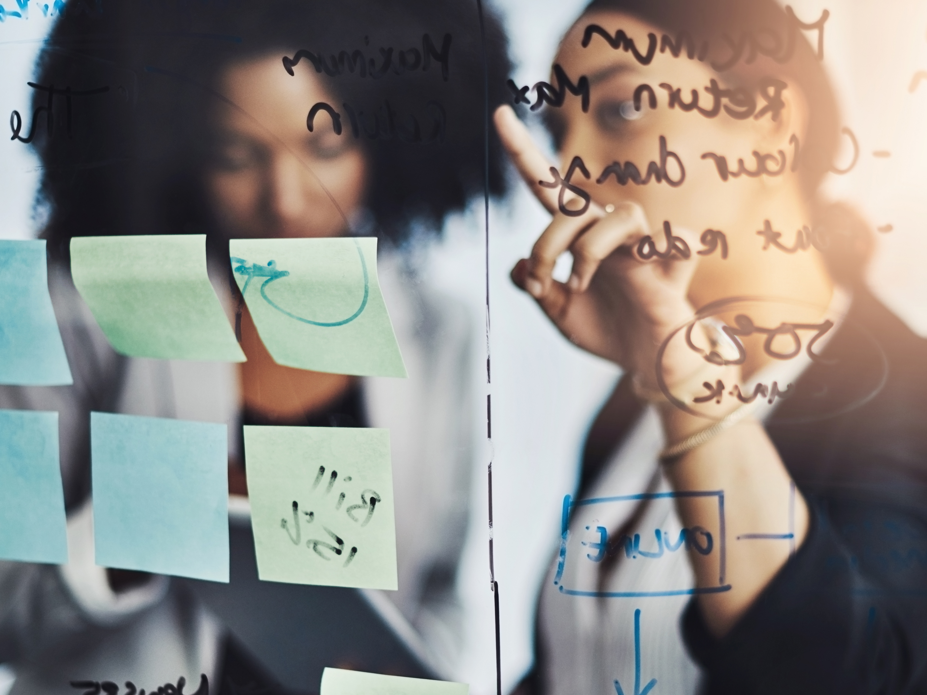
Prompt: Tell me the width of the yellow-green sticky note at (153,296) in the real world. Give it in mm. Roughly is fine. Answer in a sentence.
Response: That'd be about 70 millimeters.

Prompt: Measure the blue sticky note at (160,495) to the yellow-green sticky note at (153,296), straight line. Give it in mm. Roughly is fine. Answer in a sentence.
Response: That's roughly 102 millimeters.

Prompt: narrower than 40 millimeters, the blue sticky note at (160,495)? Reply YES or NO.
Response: NO

